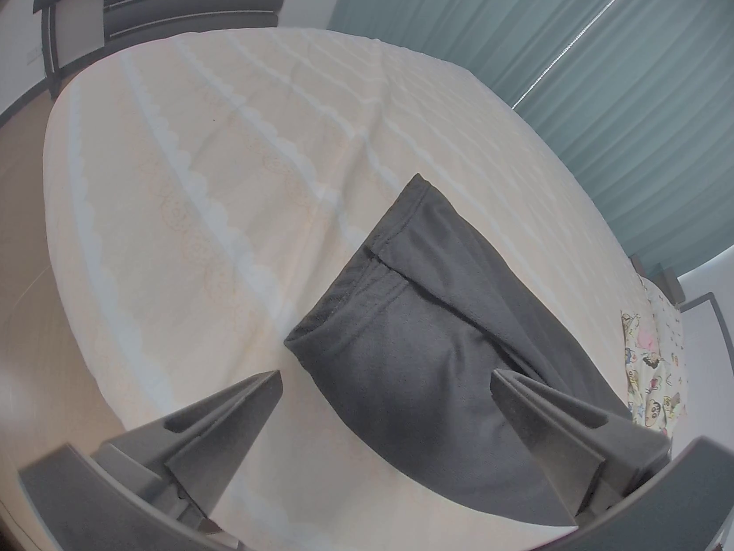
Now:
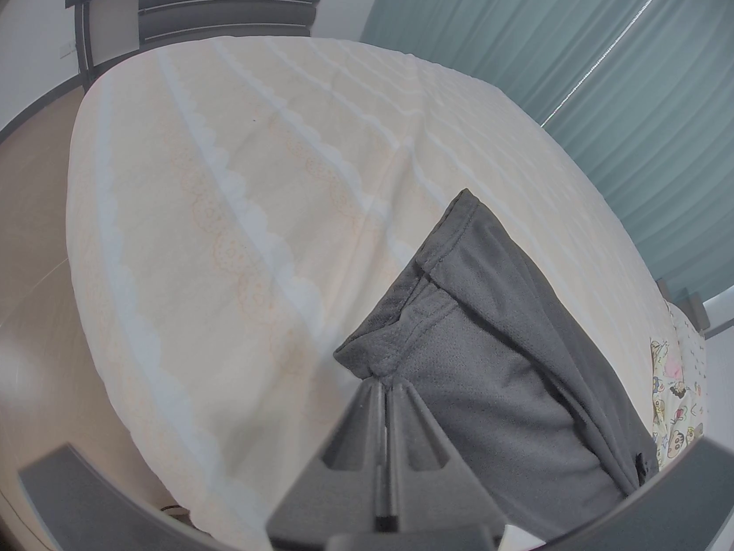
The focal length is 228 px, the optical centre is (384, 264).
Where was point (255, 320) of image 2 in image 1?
[221, 305]
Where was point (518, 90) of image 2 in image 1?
[489, 72]
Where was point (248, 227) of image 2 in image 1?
[211, 223]
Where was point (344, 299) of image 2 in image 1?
[299, 282]
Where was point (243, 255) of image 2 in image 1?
[207, 249]
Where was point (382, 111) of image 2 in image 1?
[341, 101]
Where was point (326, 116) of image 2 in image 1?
[283, 111]
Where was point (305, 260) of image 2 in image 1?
[262, 249]
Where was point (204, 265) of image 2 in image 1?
[174, 260]
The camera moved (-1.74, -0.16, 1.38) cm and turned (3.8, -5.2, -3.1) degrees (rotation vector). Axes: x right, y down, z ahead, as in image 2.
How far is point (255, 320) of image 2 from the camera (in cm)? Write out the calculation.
Match in image 1: (221, 305)
Lens distortion: too large to triangulate
Depth by eye ~ 9.3 cm
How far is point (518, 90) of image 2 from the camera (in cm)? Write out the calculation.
Match in image 1: (489, 72)
Lens distortion: too large to triangulate
Depth by eye ~ 111.1 cm
